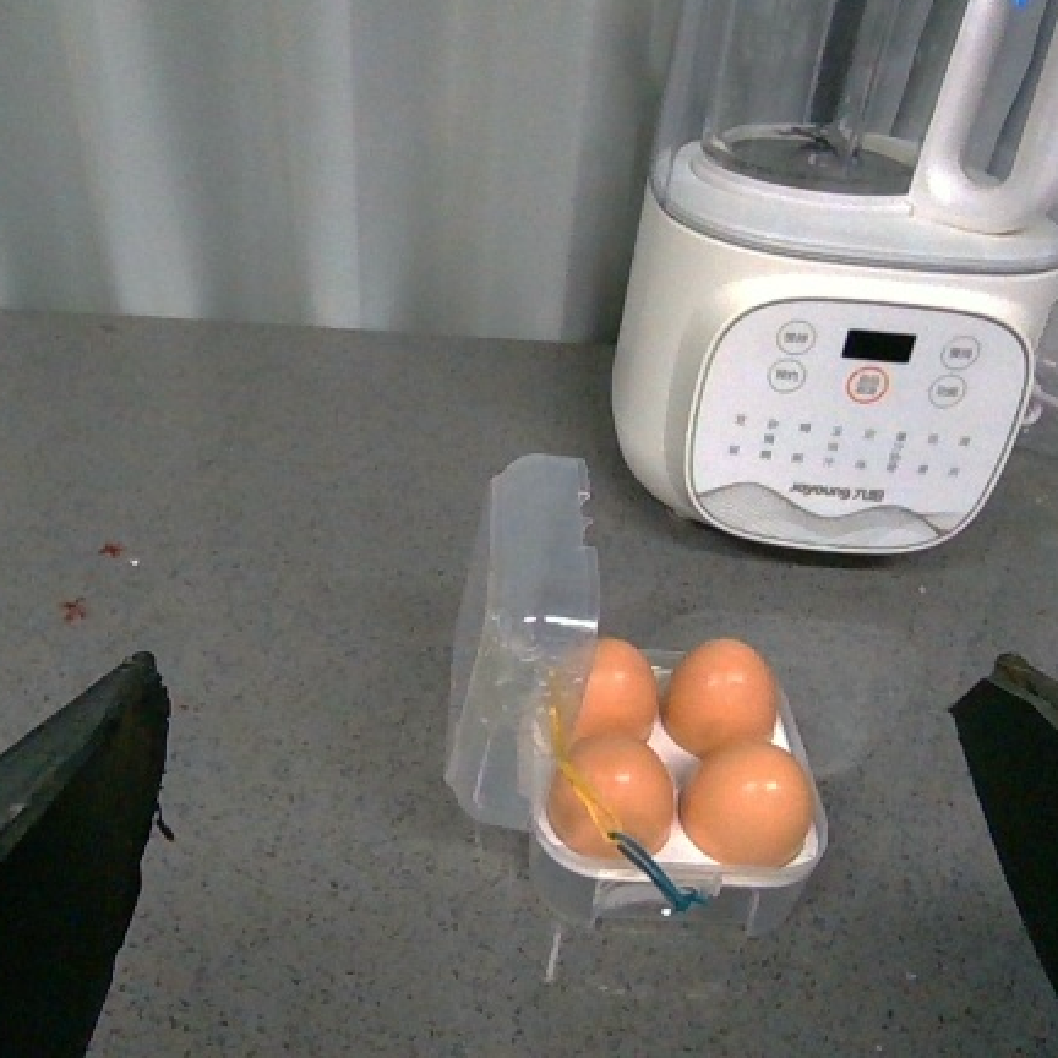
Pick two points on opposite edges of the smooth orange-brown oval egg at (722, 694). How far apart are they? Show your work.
Actual size ≈ 4.2 cm
Endpoints: (663, 710), (774, 680)
Size in the image = √((774 − 663)² + (710 − 680)²) = 115 px
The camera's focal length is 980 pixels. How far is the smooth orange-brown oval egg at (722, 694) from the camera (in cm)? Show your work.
Distance = focal length × actual size / size in the image = 980 × 4.2 / 115 = 35.8 cm
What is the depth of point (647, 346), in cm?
49.4
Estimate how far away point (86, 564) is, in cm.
47.8
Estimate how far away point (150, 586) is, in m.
0.47
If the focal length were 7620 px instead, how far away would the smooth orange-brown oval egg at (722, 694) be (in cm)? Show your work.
Distance = focal length × actual size / size in the image = 7620 × 4.2 / 115 = 278.3 cm
